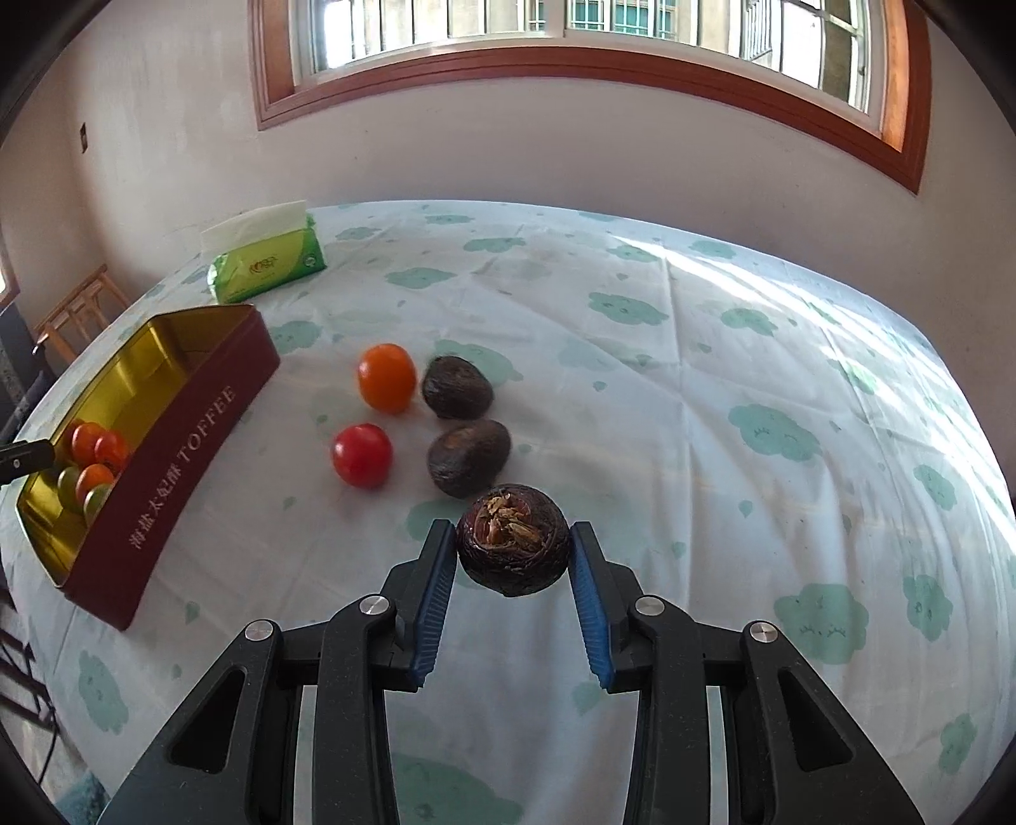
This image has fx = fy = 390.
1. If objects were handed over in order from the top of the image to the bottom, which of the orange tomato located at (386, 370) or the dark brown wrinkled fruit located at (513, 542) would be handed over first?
the orange tomato
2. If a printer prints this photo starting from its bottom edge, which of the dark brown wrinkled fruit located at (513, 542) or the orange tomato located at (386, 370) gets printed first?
the dark brown wrinkled fruit
